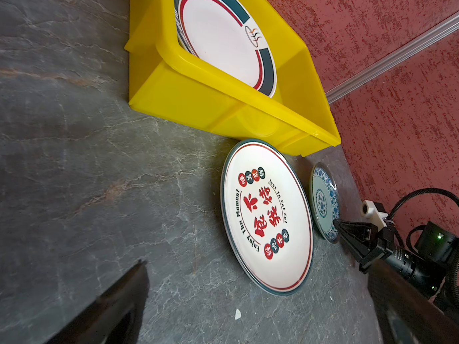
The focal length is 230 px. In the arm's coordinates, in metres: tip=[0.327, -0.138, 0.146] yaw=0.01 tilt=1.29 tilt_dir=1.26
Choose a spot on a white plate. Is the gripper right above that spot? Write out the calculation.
White plate: pixel (266, 217)
Going straight down, the gripper lands at: (119, 304)
Error right in the picture ~ 0.161 m
Error up in the picture ~ 0.107 m
Picture right, in the arm's axes = (cos(yaw), sin(yaw)) = (cos(0.01), sin(0.01)) = (1.000, 0.010)
Picture up, in the arm's axes = (-sin(yaw), cos(yaw)) = (-0.010, 1.000)
Move = error right * picture right + error up * picture up = 0.161 * (1.000, 0.010) + 0.107 * (-0.010, 1.000) = (0.160, 0.109) m
Goal = tip + move = (0.327, -0.138) + (0.160, 0.109) = (0.487, -0.029) m
Length of the move = sqrt(0.160**2 + 0.109**2) = 0.194 m
Lined up (within 0.02 m)? 0.194 >= 0.02, so no
